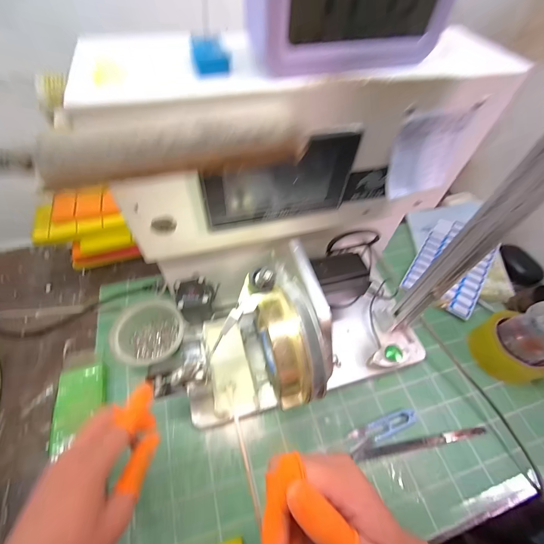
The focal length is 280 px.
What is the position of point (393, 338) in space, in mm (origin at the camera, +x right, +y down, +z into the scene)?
(189, 104, 436)

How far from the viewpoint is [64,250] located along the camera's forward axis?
512 mm

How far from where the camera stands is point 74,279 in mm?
495

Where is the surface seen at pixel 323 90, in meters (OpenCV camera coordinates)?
(0.036, -0.130, 0.200)

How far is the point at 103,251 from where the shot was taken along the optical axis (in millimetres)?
479

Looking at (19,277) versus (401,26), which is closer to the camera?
(401,26)

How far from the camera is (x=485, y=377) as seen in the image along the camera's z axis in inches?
16.58

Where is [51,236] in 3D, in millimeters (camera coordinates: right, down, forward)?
(-347, -56, 441)

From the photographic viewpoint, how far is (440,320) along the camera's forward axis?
18.93 inches

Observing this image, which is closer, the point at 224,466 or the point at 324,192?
the point at 324,192

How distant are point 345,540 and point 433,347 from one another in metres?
0.356

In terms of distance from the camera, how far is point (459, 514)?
0.333 meters

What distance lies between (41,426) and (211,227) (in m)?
0.360

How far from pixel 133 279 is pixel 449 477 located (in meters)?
0.548

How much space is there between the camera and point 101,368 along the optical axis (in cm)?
40.3

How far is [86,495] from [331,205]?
1.047 feet

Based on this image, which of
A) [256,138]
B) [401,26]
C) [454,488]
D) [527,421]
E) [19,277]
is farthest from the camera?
[19,277]

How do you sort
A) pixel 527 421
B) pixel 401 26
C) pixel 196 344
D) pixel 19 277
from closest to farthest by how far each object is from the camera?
1. pixel 401 26
2. pixel 196 344
3. pixel 527 421
4. pixel 19 277

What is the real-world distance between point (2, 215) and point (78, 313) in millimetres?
499

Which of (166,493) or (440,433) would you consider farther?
(440,433)

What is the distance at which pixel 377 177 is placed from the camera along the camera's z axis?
0.916 ft

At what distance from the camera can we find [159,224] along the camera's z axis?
0.253 metres

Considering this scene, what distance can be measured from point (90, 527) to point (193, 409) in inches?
6.42
